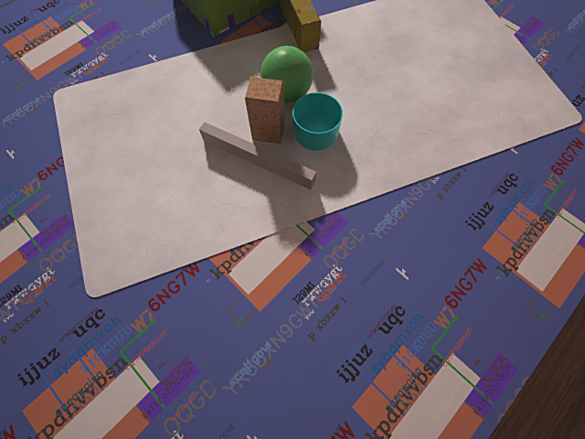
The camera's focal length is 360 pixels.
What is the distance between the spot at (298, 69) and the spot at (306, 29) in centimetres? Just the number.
7.8
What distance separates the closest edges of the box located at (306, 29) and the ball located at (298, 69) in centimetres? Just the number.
3.5
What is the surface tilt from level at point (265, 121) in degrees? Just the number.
90
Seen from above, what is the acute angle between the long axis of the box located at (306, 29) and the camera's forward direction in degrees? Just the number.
18
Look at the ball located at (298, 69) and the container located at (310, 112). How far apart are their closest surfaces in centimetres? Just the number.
0.7
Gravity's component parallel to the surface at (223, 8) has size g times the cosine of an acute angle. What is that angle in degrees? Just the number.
0
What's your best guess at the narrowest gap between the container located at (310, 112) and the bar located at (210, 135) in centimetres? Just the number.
3.0
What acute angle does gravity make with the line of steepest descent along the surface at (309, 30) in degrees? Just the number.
0
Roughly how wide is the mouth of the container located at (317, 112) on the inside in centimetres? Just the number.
4.8
